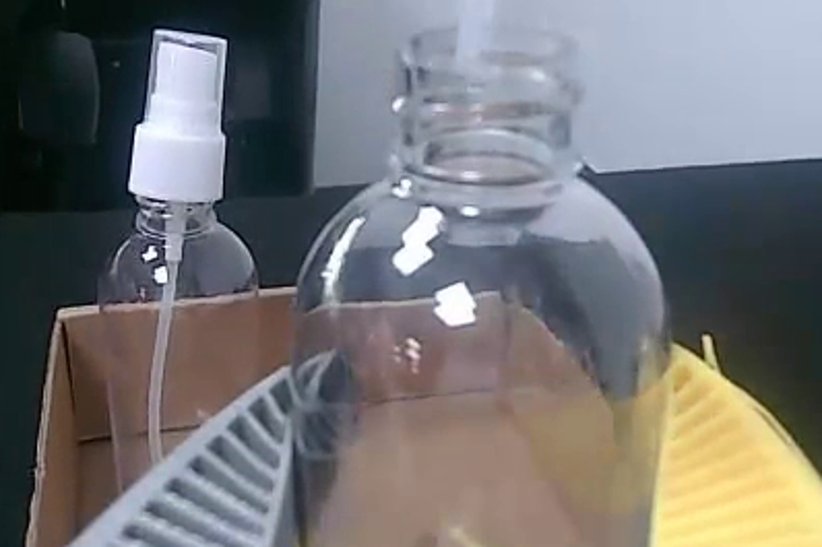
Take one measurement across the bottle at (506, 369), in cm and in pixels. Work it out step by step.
Actual size ≈ 4.2 cm
Endpoints: (294, 369), (664, 369)
Apparent size = 664 − 294 = 370 px
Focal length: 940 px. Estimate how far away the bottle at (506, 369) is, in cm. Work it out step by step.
Depth = focal length × actual size ÷ apparent size = 940 × 4.2 ÷ 370 = 10.7 cm
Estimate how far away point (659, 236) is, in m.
0.507
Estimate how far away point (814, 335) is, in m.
0.442
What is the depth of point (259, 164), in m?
1.903
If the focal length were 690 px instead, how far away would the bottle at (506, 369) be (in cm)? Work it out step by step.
Depth = focal length × actual size ÷ apparent size = 690 × 4.2 ÷ 370 = 7.8 cm
